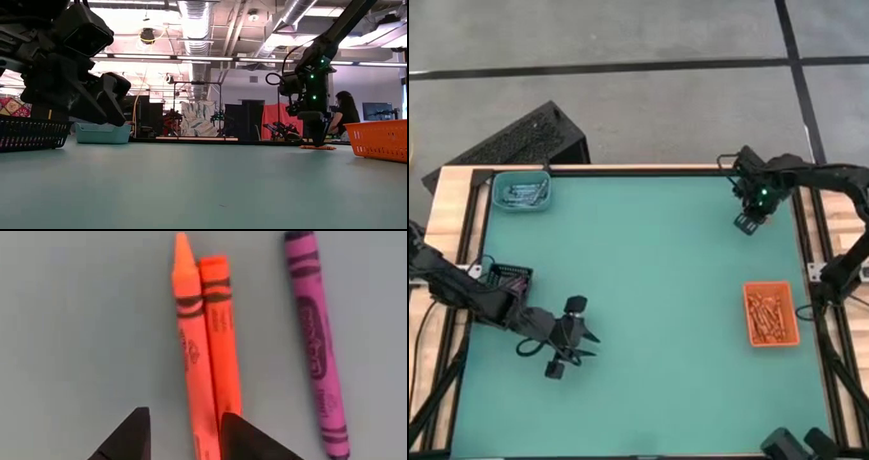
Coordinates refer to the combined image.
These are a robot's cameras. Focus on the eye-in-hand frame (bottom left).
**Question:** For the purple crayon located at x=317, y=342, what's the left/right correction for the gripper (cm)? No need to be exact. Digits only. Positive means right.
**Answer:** +4

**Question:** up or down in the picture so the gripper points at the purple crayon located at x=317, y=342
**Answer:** up

